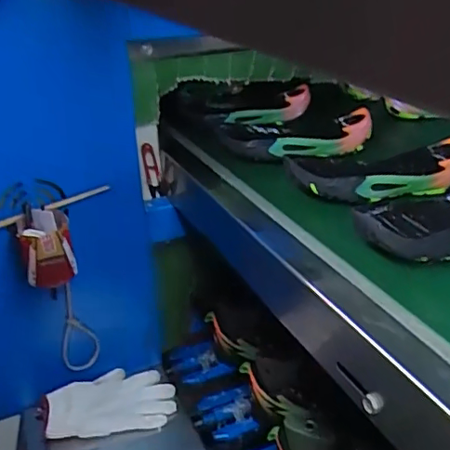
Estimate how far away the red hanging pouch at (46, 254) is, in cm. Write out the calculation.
Opposite edges: (36, 209), (54, 289)
Physical size ≈ 11.1 cm
Apparent size = √((54 − 36)² + (289 − 209)²) = 82 px
Focal length ≈ 550 px
Distance from the camera = focal length × physical size ÷ apparent size = 550 × 11.1 ÷ 82 = 74.5 cm
